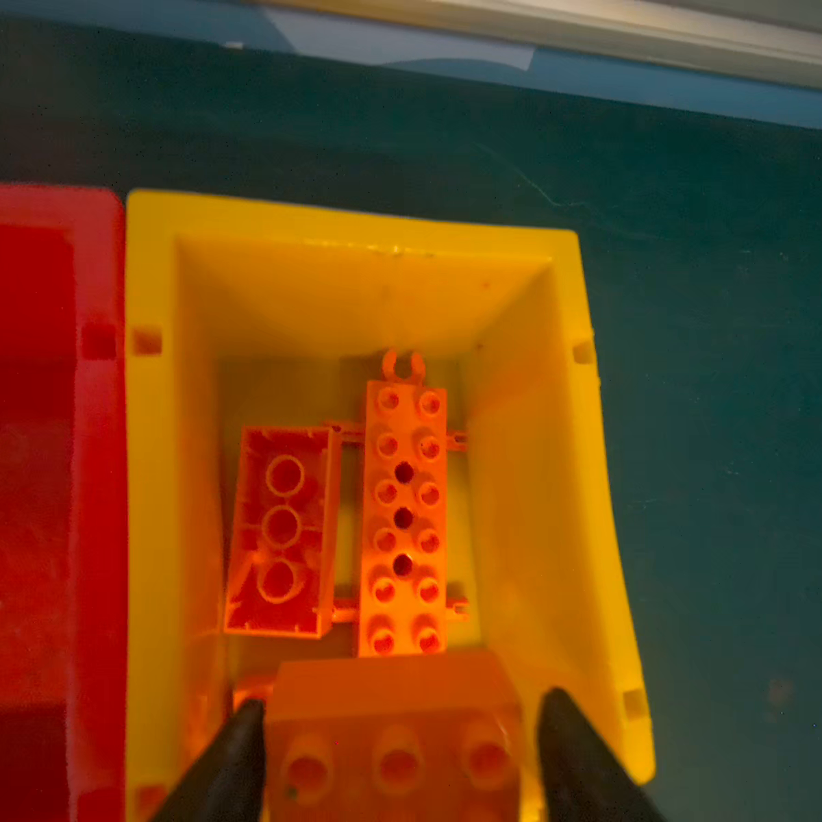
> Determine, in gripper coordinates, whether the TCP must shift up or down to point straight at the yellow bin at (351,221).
up
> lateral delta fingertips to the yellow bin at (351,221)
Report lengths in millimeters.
left: 10
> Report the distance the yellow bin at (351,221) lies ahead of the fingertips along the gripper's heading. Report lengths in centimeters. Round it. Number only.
7
